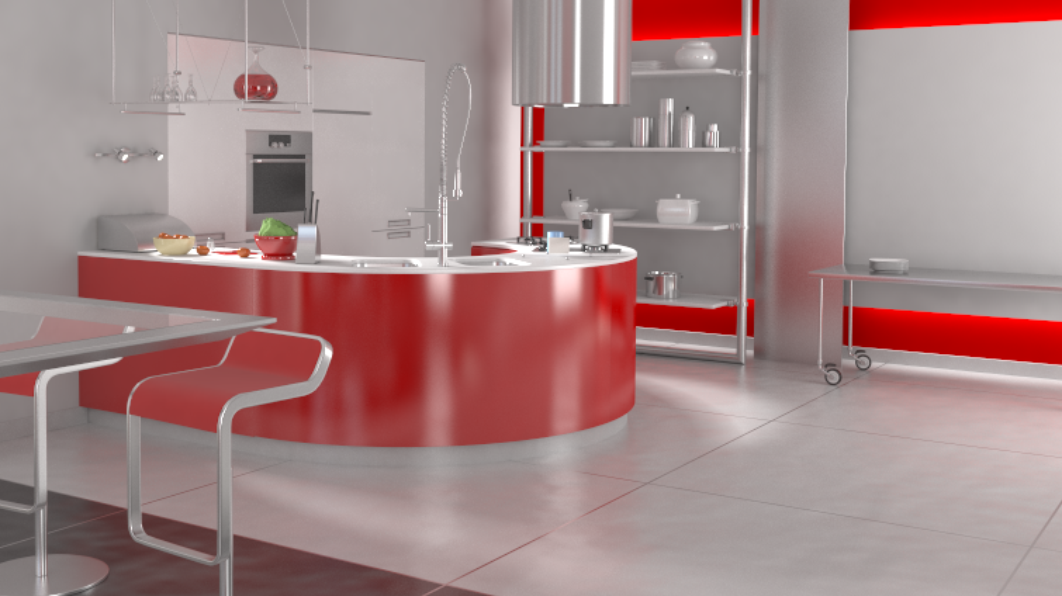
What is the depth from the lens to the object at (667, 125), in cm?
841.0
